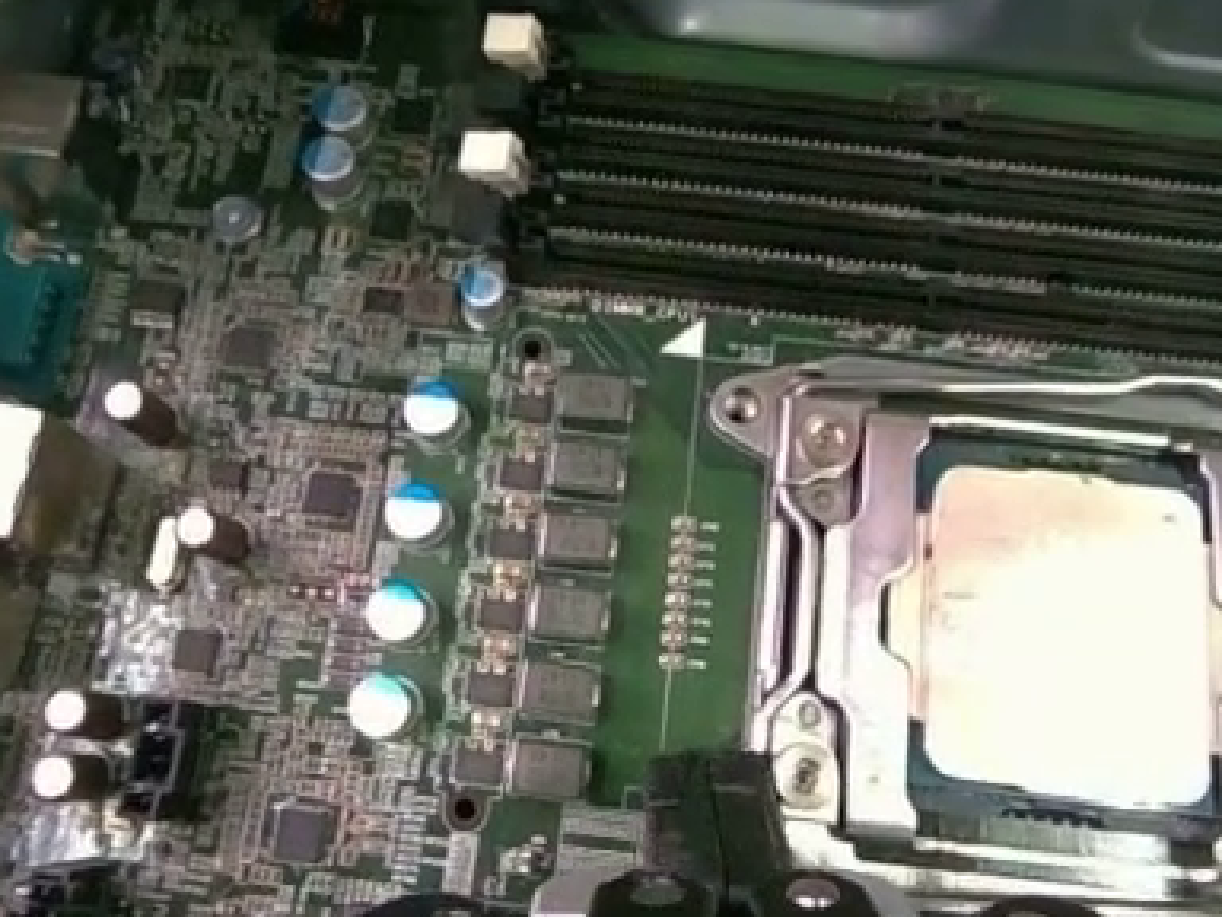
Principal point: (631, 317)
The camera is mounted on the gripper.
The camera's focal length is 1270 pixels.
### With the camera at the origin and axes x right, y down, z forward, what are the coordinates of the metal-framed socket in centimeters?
(3.0, 4.4, 17.6)

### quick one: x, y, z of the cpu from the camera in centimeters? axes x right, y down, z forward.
(5.9, 4.2, 17.5)

